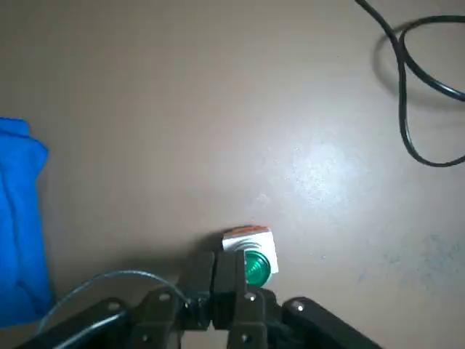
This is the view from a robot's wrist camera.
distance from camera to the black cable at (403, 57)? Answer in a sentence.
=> I'd estimate 0.216 meters.
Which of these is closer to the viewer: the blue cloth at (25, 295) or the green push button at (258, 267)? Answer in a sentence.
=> The green push button is nearer.
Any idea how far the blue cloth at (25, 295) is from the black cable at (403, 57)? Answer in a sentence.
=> I'd say 0.361 meters.
